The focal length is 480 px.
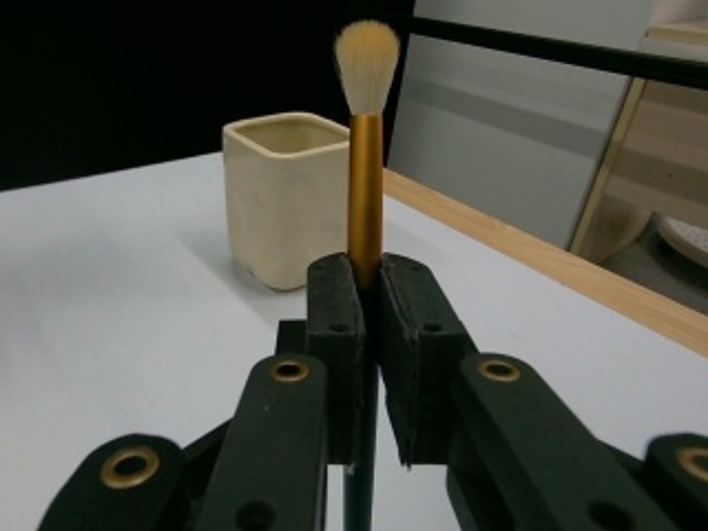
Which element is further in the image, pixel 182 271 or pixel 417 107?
pixel 417 107

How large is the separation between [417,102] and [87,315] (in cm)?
154.5

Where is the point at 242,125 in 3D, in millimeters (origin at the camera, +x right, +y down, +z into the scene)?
(-81, -101, 341)

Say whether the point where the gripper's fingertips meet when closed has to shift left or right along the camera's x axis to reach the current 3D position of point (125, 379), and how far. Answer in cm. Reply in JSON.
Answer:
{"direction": "left", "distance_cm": 13.3}

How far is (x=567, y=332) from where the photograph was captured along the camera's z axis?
1.141 ft

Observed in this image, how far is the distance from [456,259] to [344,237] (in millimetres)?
115

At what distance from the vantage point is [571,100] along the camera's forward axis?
1.33 meters

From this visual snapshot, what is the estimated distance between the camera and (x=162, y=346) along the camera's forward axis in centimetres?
29.3

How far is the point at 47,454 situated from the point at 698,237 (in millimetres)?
1918

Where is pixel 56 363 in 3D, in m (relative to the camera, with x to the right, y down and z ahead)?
(-0.175, 0.058, 0.271)

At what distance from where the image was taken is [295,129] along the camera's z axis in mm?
368

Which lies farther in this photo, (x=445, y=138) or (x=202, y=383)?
(x=445, y=138)

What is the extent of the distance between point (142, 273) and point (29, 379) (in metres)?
0.12

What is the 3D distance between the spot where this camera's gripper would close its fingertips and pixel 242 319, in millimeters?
227

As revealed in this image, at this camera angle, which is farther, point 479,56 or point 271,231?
point 479,56

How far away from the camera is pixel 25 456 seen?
0.721 ft

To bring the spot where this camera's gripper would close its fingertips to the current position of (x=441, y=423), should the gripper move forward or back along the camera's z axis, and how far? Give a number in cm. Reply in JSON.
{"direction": "back", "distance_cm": 3.6}

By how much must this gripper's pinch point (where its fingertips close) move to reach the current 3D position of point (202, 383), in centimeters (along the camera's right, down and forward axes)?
(-8.8, 6.2, 15.8)

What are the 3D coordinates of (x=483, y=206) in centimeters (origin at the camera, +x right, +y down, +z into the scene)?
(43.0, -19.6, 164.0)

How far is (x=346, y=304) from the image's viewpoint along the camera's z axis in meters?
0.08

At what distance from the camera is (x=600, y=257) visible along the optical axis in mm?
1643

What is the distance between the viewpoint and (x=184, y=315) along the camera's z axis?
0.32 m

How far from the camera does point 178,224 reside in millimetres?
424

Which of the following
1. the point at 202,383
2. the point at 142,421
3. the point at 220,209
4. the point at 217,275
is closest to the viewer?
the point at 142,421

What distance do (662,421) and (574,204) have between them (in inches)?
49.25

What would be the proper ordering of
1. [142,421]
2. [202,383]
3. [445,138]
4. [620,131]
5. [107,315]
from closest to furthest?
[142,421]
[202,383]
[107,315]
[620,131]
[445,138]
